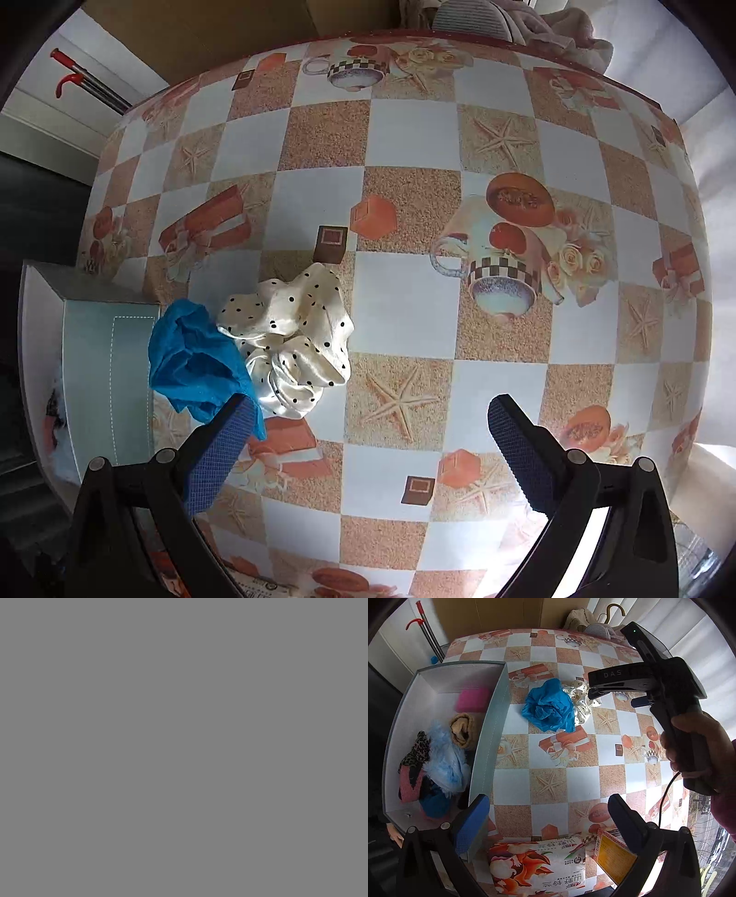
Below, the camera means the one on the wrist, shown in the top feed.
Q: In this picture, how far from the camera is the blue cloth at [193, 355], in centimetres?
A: 13.2
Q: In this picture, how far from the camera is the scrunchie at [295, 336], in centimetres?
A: 14.1
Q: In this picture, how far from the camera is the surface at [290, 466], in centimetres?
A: 17.8
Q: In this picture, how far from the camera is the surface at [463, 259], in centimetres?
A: 16.7
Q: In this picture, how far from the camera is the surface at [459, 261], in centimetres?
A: 16.8
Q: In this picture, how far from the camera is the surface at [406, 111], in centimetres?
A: 17.0
